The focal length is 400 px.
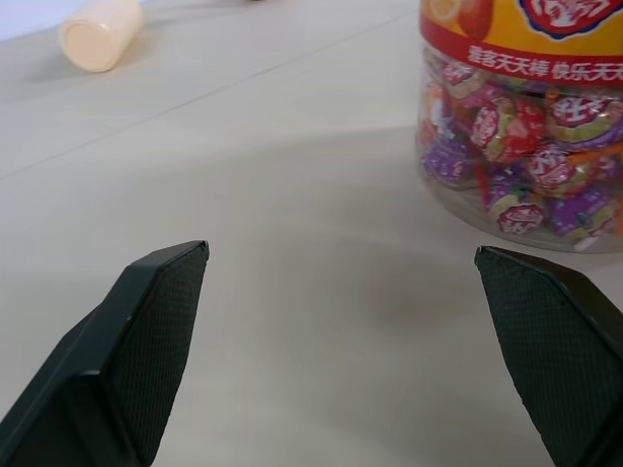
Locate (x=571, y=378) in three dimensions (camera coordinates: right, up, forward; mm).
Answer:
(42, -23, 63)

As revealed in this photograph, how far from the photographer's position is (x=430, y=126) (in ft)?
0.554

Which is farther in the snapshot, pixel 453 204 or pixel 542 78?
pixel 453 204

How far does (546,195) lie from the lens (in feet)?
0.476

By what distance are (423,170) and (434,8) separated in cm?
7.3

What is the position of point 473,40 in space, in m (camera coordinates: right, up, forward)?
(0.052, 0.063, 0.127)

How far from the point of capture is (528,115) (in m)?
0.132

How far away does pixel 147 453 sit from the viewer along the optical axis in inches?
2.64

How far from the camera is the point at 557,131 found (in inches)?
5.11

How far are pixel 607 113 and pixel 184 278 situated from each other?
131mm

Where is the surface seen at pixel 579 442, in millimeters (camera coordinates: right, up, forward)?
(43, -34, 63)

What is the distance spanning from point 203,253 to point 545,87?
11.5cm

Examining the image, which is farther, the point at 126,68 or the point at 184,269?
the point at 126,68

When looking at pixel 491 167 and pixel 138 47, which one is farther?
pixel 138 47

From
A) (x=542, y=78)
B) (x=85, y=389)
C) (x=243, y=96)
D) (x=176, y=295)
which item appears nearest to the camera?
(x=85, y=389)

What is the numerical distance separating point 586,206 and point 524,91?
49 millimetres

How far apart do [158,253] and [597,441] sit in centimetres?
8.6

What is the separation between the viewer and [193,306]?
0.299ft

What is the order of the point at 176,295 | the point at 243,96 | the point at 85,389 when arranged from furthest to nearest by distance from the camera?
the point at 243,96, the point at 176,295, the point at 85,389

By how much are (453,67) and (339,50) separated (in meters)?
0.215

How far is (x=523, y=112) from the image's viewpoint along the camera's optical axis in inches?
5.22

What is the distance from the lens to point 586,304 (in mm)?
65

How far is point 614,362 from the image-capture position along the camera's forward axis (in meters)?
0.058
